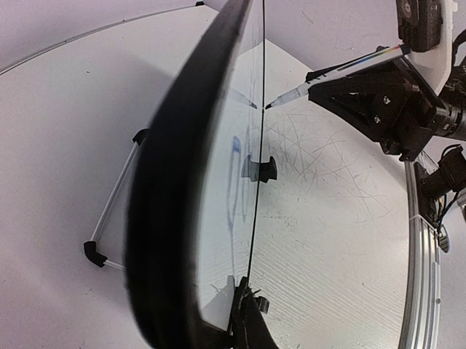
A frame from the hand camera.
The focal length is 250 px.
TCP approach distance the marker seen at x=328, y=76 (mm) ... 131
gripper lateral delta to the marker seen at x=328, y=76 (mm; use signs: + is right) ... 81
Image vertical correction to aim the gripper at the marker seen at x=328, y=76 ... up
